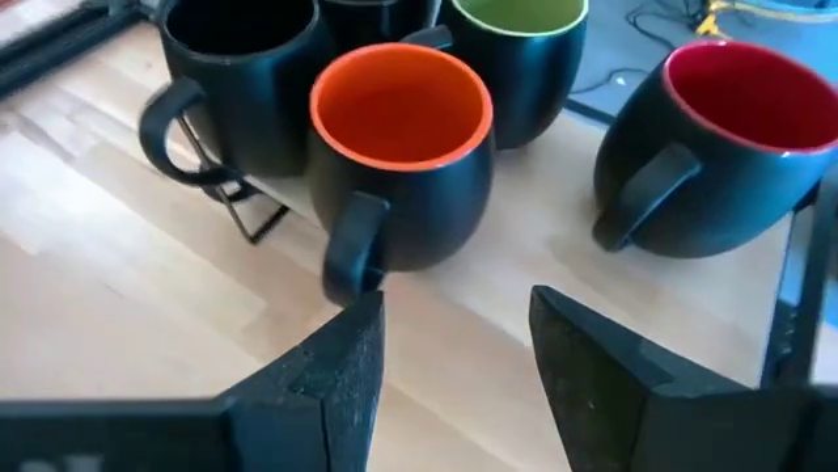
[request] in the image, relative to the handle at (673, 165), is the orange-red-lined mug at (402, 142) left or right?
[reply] Left.
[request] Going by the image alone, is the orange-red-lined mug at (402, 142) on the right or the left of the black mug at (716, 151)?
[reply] Left.
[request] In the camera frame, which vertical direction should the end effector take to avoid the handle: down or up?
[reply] Down.
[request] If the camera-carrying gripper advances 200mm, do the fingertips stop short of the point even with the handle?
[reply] Nope.
